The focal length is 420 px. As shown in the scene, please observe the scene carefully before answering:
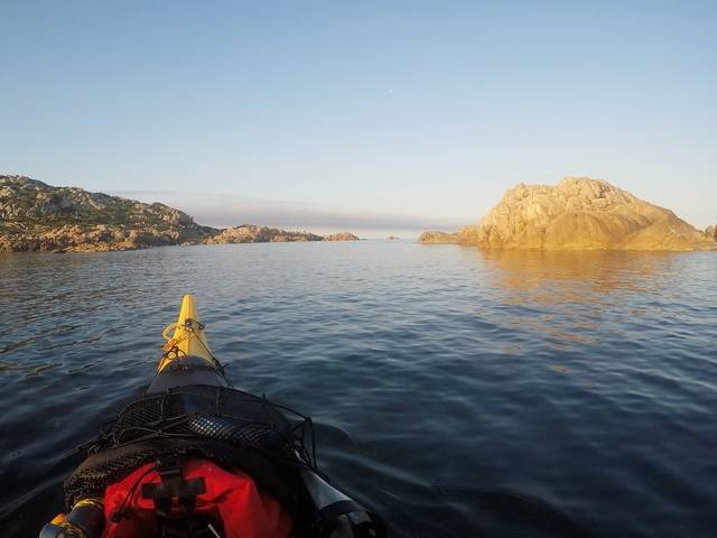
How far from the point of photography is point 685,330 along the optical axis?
49.6ft

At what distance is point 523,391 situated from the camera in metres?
9.34

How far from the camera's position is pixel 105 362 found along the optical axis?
40.0 ft

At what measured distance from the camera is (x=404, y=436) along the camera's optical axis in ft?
23.8

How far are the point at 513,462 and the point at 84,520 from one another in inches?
219

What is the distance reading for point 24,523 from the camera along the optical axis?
5.12 m

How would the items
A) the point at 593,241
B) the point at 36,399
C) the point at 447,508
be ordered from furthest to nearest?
the point at 593,241 → the point at 36,399 → the point at 447,508

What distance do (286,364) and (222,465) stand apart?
8.27 m

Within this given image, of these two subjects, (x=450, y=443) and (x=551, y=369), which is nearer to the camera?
(x=450, y=443)

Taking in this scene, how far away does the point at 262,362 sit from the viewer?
12.2 m

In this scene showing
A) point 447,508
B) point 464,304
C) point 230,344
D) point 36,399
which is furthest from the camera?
point 464,304

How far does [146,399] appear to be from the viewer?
482cm

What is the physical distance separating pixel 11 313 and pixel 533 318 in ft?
78.5

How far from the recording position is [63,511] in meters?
5.40

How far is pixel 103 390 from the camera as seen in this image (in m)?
9.92

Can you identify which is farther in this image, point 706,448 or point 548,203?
point 548,203

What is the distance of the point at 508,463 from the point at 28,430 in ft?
28.0

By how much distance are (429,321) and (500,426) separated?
9825 mm

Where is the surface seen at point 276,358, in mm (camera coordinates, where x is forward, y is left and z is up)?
(12539, 2479, -2681)

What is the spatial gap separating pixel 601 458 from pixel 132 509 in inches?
255

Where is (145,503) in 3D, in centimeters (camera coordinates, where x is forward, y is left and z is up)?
(336, 172, -189)

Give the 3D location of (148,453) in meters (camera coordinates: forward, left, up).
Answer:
(3.70, 1.87, -1.64)
